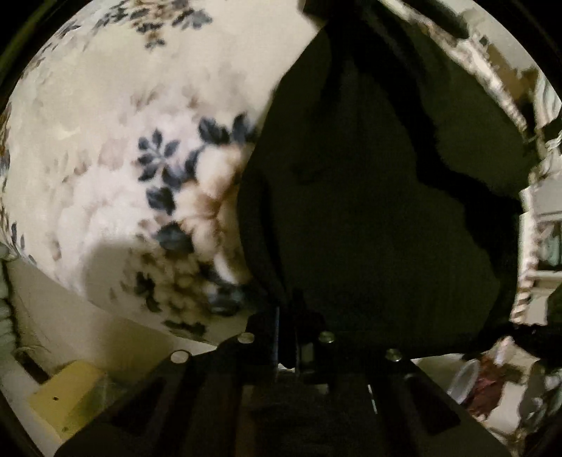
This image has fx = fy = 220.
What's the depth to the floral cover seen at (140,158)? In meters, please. Maybe 0.137 meters.
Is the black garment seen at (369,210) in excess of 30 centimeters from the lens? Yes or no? No.
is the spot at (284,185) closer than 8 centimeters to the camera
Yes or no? No.
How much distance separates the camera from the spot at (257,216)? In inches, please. It's about 5.4 inches away.
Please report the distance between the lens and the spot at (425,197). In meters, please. Somewhere near 0.158 meters.
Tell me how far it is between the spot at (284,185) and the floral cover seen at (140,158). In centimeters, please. That's roughly 11.9 centimeters.
